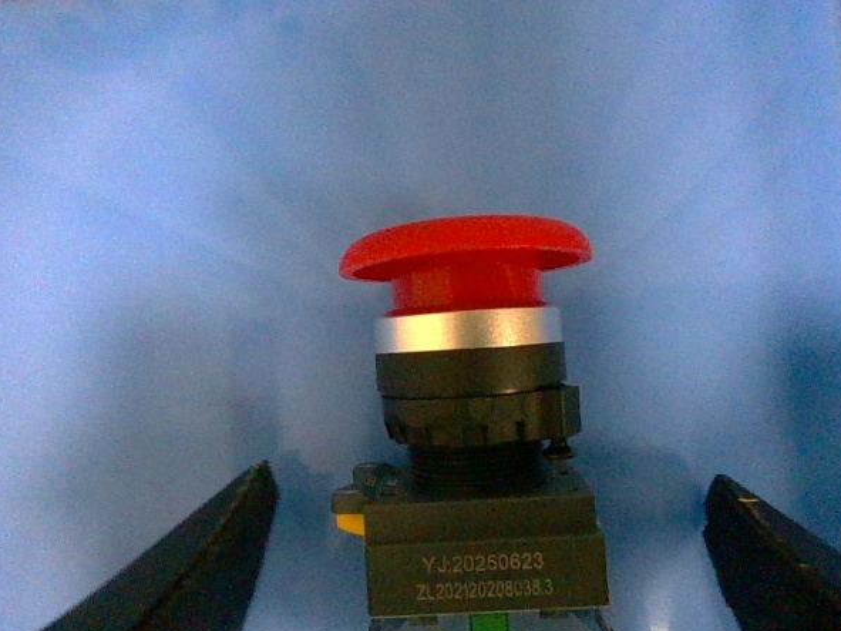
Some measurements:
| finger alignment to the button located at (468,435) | 0.1 inches left, 0.8 inches up |
